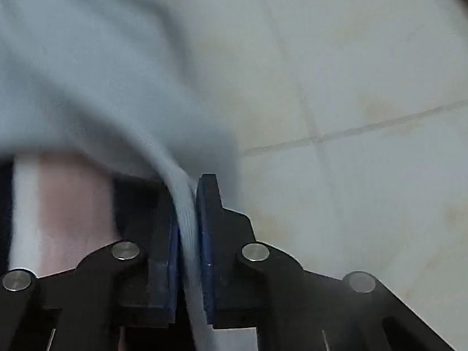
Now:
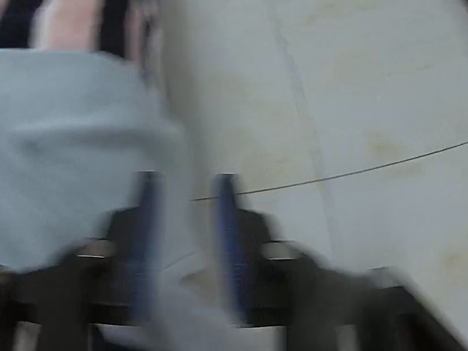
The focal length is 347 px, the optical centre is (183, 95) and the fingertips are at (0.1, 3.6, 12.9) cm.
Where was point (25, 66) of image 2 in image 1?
out of view
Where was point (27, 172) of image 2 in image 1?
[73, 13]
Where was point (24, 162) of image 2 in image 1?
[70, 4]
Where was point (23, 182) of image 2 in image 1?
[70, 21]
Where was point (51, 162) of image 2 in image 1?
[92, 4]
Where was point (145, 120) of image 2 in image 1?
out of view
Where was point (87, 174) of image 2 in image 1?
[124, 21]
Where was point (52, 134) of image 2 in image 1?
out of view
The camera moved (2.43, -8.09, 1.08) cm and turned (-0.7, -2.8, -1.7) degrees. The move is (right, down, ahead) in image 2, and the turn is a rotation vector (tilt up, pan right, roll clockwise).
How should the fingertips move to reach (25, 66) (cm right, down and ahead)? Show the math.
Same point in image 1: out of view, so can't triangulate
Depth by eye ≈ 18.5 cm
Right of the camera ≈ -9.1 cm
Down from the camera ≈ -1.7 cm
From the fingertips = (right, down, depth) - fingertips = (-9.1, -1.7, 18.5) - (0.1, 3.6, 12.9) = (-9.2, -5.3, 5.6) cm
Between the fingers? no
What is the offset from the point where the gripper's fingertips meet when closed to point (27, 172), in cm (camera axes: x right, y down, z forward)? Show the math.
Same point in image 1: (73, 13)
Lens distortion: too large to triangulate
Depth by eye ≈ 14.7 cm
Right of the camera ≈ -7.2 cm
Down from the camera ≈ 3.6 cm
From the fingertips = (right, down, depth) - fingertips = (-7.2, 3.6, 14.7) - (0.1, 3.6, 12.9) = (-7.3, 0.0, 1.8) cm
Between the fingers? no
